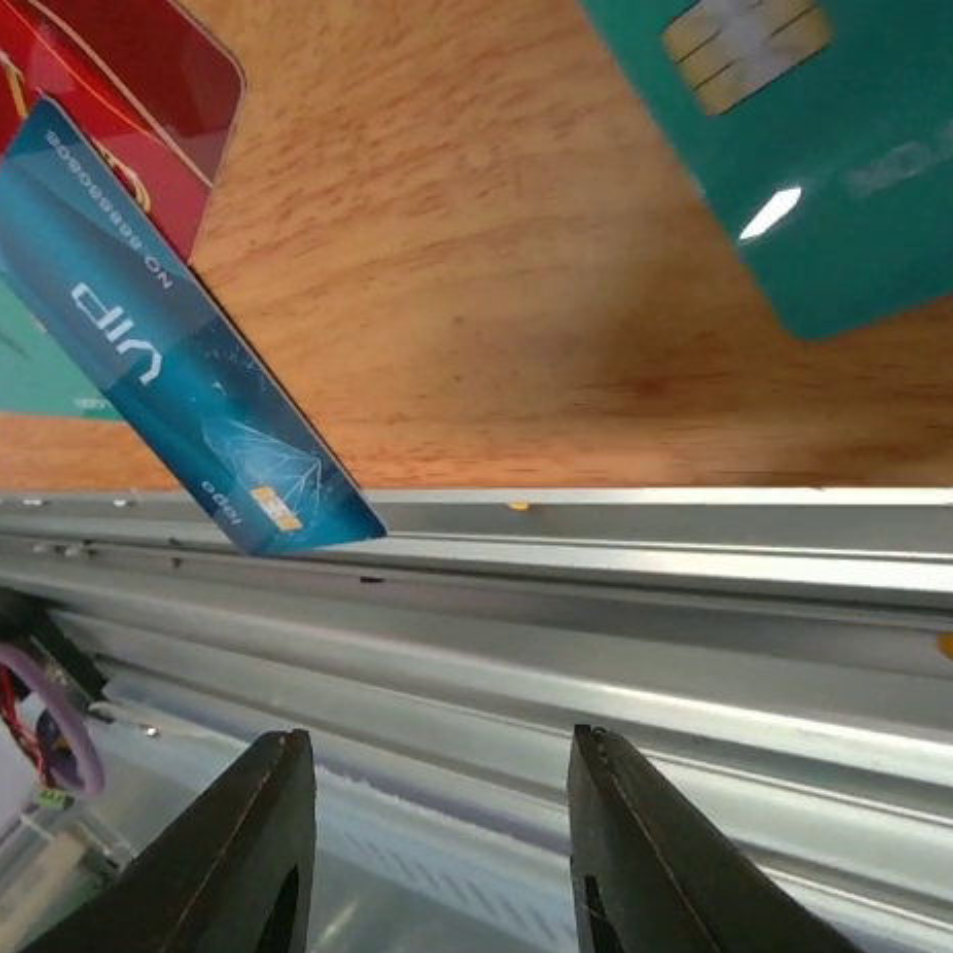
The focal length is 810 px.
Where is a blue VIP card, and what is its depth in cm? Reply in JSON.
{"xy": [56, 225], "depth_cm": 13.6}
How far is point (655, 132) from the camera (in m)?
0.072
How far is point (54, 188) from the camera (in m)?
0.129
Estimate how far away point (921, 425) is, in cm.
7.6
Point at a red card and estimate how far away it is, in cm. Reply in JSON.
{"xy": [138, 73], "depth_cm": 10.2}
